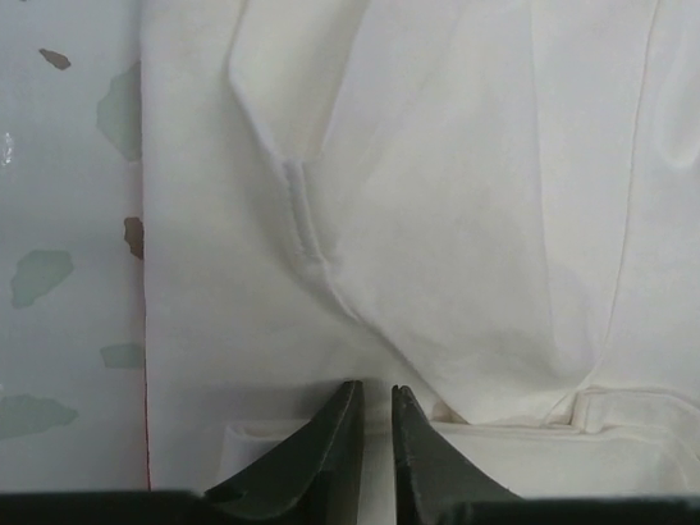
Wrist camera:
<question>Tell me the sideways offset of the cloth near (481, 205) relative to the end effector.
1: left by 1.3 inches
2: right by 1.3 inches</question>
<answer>2</answer>
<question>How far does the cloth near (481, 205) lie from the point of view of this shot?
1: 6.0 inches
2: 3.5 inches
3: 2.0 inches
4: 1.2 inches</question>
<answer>1</answer>
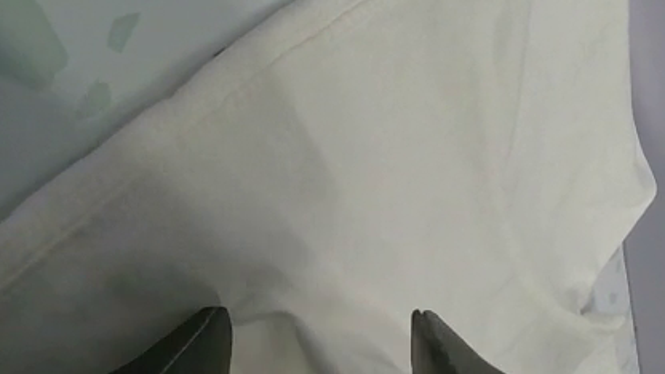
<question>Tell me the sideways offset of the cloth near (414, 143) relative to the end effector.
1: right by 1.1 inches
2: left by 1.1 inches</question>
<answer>1</answer>
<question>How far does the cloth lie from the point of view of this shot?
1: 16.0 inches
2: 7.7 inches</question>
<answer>2</answer>
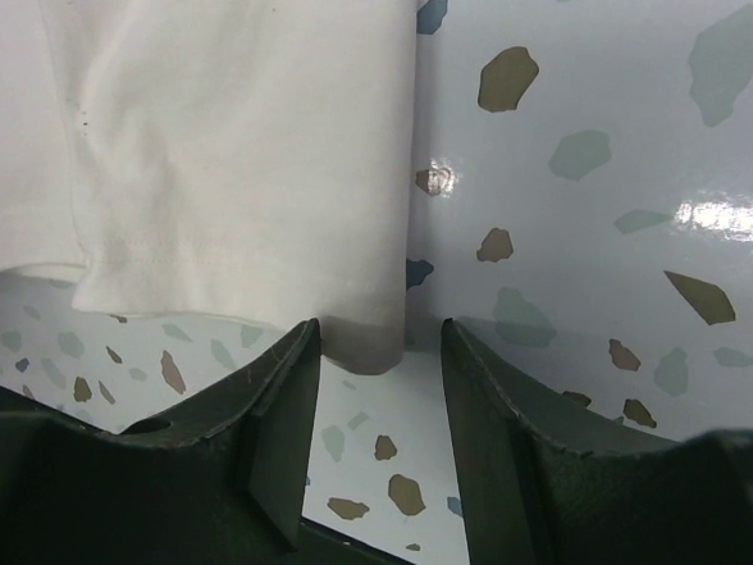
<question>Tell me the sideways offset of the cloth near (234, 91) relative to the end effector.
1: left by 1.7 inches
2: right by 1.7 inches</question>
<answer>1</answer>
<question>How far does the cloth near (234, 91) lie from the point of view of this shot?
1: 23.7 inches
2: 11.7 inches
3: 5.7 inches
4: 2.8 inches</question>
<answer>3</answer>
